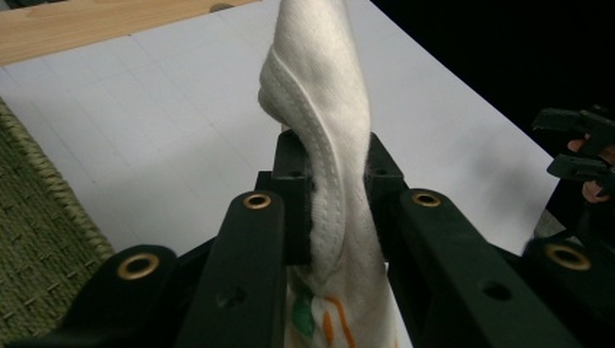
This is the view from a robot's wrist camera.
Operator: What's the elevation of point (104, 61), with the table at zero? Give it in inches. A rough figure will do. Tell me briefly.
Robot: Its height is 0 inches.
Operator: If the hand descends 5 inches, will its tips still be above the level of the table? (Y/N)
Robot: Y
